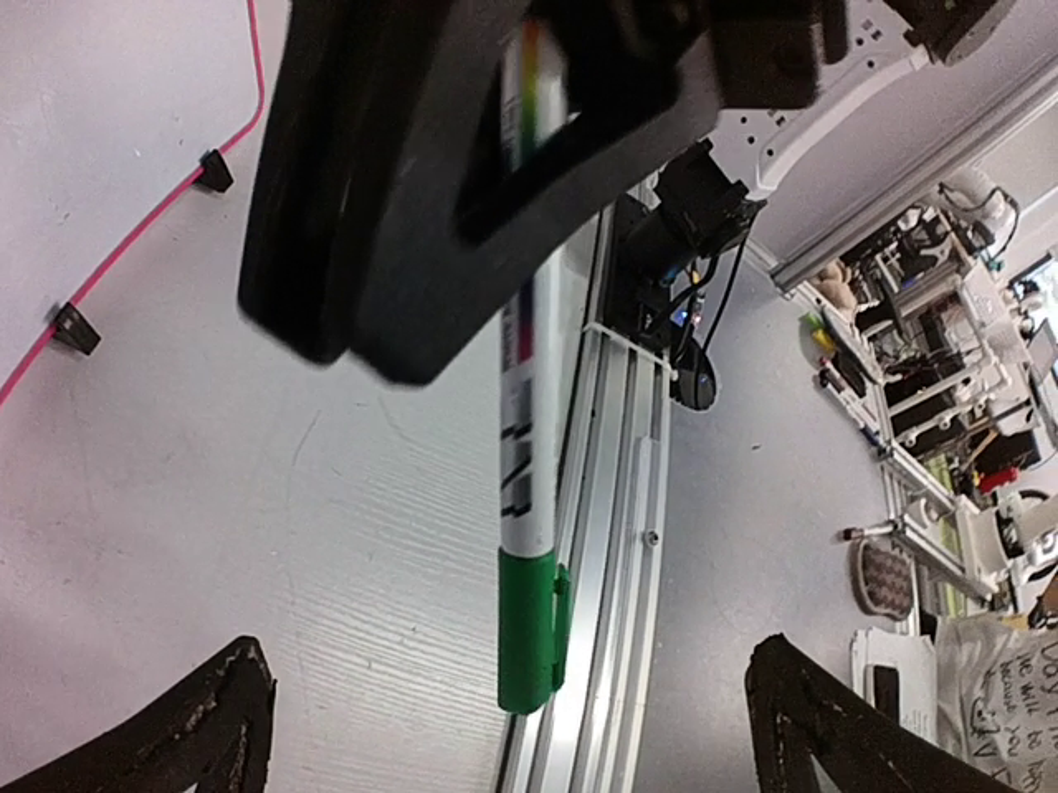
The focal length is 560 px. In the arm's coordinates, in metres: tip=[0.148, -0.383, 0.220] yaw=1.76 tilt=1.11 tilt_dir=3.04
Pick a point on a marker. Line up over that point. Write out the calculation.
Marker: at (534, 582)
Going straight down, the gripper lands at: (306, 684)
Error right in the picture ~ 0.002 m
Error up in the picture ~ 0.017 m
Picture right, in the arm's axes = (cos(yaw), sin(yaw)) = (cos(1.76), sin(1.76)) = (-0.188, 0.982)
Picture up, in the arm's axes = (-sin(yaw), cos(yaw)) = (-0.982, -0.188)
Move = error right * picture right + error up * picture up = 0.002 * (-0.188, 0.982) + 0.017 * (-0.982, -0.188) = (-0.017, -0.001) m
New position = tip + move = (0.148, -0.383) + (-0.017, -0.001) = (0.131, -0.384) m
Distance to move = sqrt((-0.017)**2 + (-0.001)**2) = 0.017 m
Already lined up (within 0.02 m)? 0.017 < 0.02, so yes
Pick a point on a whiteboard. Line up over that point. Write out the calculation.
Whiteboard: at (119, 91)
Going straight down, the gripper lands at: (306, 684)
Error right in the picture ~ -0.194 m
Error up in the picture ~ 0.253 m
Picture right, in the arm's axes = (cos(yaw), sin(yaw)) = (cos(1.76), sin(1.76)) = (-0.188, 0.982)
Picture up, in the arm's axes = (-sin(yaw), cos(yaw)) = (-0.982, -0.188)
Move = error right * picture right + error up * picture up = -0.194 * (-0.188, 0.982) + 0.253 * (-0.982, -0.188) = (-0.212, -0.238) m
New position = tip + move = (0.148, -0.383) + (-0.212, -0.238) = (-0.064, -0.621) m
Distance to move = sqrt((-0.212)**2 + (-0.238)**2) = 0.319 m
Already lined up (within 0.02 m)? 0.319 >= 0.02, so no
